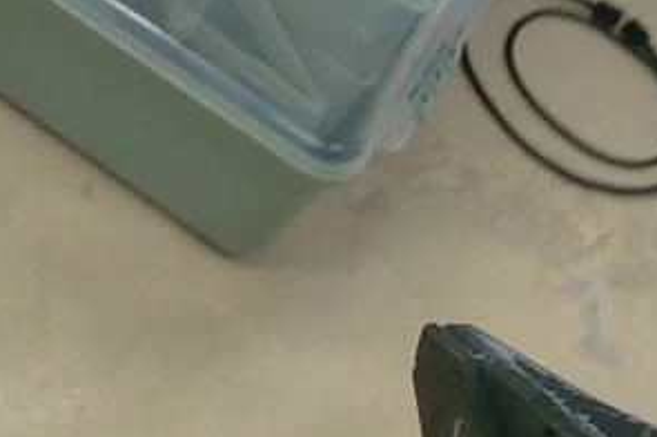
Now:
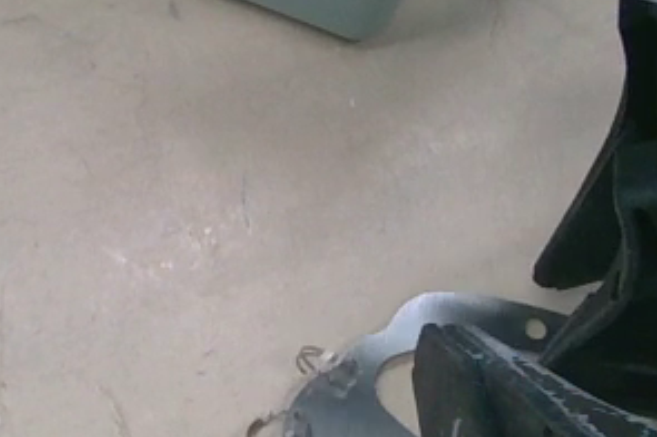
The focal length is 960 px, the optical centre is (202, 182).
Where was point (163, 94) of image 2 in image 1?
[63, 262]
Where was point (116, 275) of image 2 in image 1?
out of view
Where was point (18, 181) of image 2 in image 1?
out of view
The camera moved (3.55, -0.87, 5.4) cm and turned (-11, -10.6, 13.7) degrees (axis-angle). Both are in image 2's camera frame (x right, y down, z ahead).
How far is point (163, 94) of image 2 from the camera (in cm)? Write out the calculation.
Same point in image 1: (63, 262)
Lens distortion: small
Without the rotation = (63, 262) rotated by (11, 10.6, -13.7) degrees = (241, 88)
Shift in x = 241 - 163 = 78 px
Pixels from centre = 241 - 202 = 39 px
Depth = (focal length * move right - pixels from centre * move ahead) / shift = (960 * 3.55 - 39 * 5.4) / 78 = (3408 - 210.6) / 78 = 3197.4 / 78 = 41.0 cm
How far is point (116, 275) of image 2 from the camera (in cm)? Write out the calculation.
Same point in image 1: out of view, so can't triangulate
Depth ~ 38.1 cm
